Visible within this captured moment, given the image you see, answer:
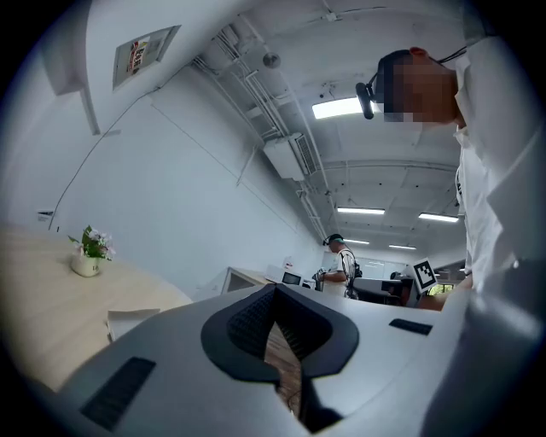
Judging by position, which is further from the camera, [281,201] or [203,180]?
[281,201]

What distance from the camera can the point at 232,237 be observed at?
2074 mm

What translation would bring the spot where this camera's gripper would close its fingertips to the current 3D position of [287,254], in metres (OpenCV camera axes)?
(0.425, 1.044, 3.595)

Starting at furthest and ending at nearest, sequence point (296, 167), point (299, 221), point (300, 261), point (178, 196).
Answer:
1. point (300, 261)
2. point (299, 221)
3. point (296, 167)
4. point (178, 196)

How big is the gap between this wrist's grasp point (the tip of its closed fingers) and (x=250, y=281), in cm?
175.9

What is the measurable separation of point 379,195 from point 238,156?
414.5 centimetres

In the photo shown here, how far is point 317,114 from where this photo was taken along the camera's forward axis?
1.330 metres

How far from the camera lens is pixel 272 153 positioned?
7.488ft

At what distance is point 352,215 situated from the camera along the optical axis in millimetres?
4771

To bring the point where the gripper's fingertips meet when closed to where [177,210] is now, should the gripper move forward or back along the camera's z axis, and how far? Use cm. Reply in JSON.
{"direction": "forward", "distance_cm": 124.0}

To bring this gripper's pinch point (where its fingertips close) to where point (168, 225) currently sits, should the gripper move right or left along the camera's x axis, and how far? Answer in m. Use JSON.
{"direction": "left", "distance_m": 1.235}

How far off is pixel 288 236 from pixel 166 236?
9.946ft

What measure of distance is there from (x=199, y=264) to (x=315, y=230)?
5.304 meters

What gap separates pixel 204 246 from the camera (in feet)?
5.462

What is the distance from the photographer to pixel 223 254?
1931 millimetres

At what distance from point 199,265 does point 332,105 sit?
8.912 ft

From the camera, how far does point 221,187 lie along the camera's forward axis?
6.033 feet

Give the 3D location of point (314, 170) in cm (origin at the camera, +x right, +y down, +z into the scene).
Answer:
(87.8, -100.6, 251.7)

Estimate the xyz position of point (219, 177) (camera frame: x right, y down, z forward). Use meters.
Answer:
(-0.796, -0.618, 1.794)

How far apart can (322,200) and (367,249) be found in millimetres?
3699

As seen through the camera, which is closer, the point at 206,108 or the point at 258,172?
the point at 206,108

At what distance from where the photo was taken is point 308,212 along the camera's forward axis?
388.7 centimetres

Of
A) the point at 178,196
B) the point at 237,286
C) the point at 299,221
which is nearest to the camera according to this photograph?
the point at 178,196

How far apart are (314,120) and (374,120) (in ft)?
3.516

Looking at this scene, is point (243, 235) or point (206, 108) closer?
point (206, 108)

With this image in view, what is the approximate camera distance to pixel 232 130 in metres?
1.841

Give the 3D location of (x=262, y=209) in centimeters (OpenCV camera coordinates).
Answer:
(-21.6, -18.0, 268.0)
